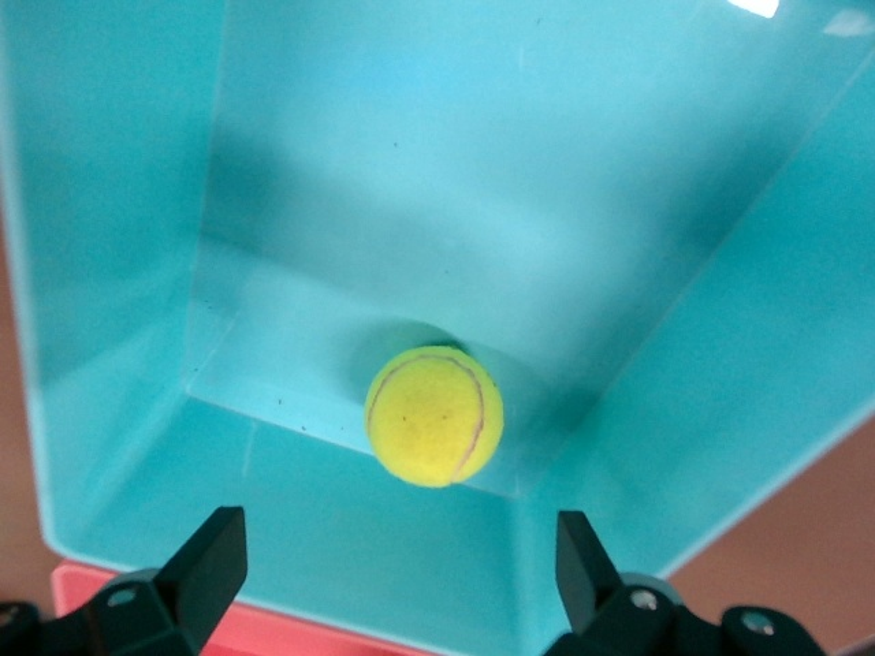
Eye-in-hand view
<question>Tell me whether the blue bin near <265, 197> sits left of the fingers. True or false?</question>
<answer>True.</answer>
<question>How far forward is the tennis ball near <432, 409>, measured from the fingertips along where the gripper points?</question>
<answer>Moving straight along its axis, the tool tip reaches the level of the tennis ball near <432, 409> after 5.7cm.</answer>
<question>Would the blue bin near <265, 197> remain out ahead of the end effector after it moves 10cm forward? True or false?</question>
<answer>False.</answer>
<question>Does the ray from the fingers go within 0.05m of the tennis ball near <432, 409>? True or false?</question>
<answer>True.</answer>
